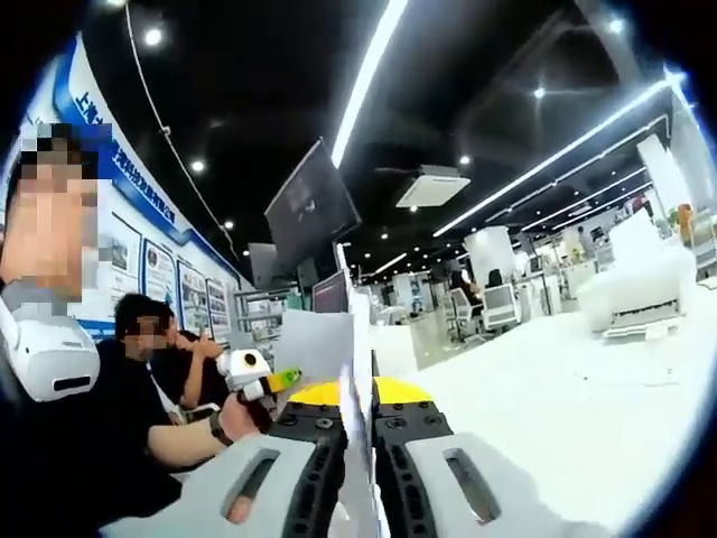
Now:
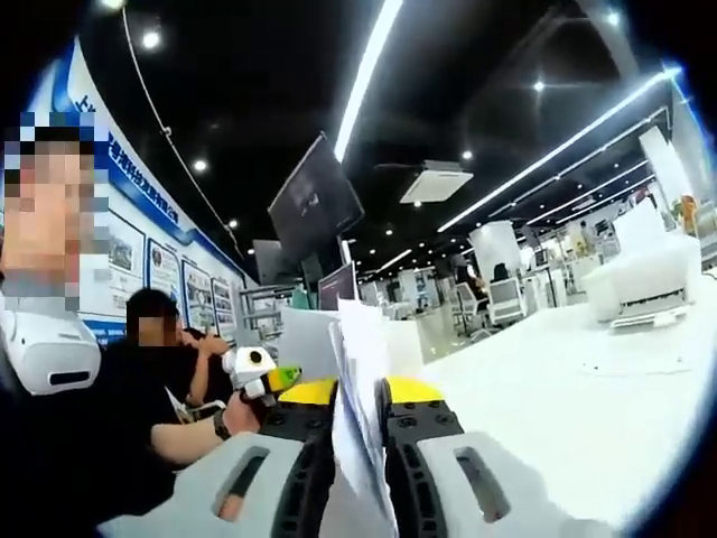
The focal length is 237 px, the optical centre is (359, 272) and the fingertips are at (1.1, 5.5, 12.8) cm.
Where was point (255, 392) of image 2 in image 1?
[254, 394]
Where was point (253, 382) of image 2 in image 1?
[252, 384]
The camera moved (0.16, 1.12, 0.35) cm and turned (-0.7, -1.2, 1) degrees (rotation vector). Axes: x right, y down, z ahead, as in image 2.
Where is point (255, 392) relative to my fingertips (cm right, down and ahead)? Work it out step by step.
Match in image 1: (254, 394)
Lens distortion: too large to triangulate
Depth by eye ≈ 26.3 cm
Right of the camera ≈ -13.7 cm
Down from the camera ≈ 16.0 cm
From the fingertips = (right, down, depth) - fingertips = (-13.7, 16.0, 26.3) - (1.1, 5.5, 12.8) = (-14.8, 10.5, 13.5) cm
Would closing now pinch that exact spot? no
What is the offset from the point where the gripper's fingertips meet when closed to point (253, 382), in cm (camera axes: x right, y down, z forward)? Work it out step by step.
Match in image 1: (252, 384)
Lens distortion: too large to triangulate
Depth by eye ≈ 26.9 cm
Right of the camera ≈ -14.1 cm
Down from the camera ≈ 14.8 cm
From the fingertips = (right, down, depth) - fingertips = (-14.1, 14.8, 26.9) - (1.1, 5.5, 12.8) = (-15.2, 9.3, 14.1) cm
Would closing now pinch that exact spot? no
